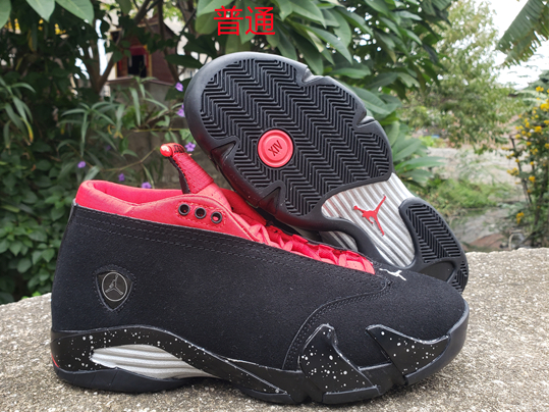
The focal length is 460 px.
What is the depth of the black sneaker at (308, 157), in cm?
39.4
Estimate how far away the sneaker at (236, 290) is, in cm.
30.8
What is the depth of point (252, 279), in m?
0.255
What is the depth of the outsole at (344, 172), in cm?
39.4
